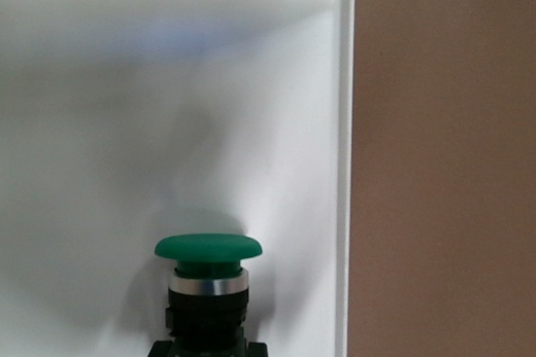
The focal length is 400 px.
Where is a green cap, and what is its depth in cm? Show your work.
Position in the image: (205, 256)
Endpoints: (161, 256), (255, 256)
Apparent size = 255 - 161 = 94 px
Physical size ≈ 3.4 cm
Distance from the camera = focal length · physical size / apparent size = 400 · 3.4 / 94 = 14.5 cm
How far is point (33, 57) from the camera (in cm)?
15.7
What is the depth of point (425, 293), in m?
0.204
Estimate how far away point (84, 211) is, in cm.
16.7
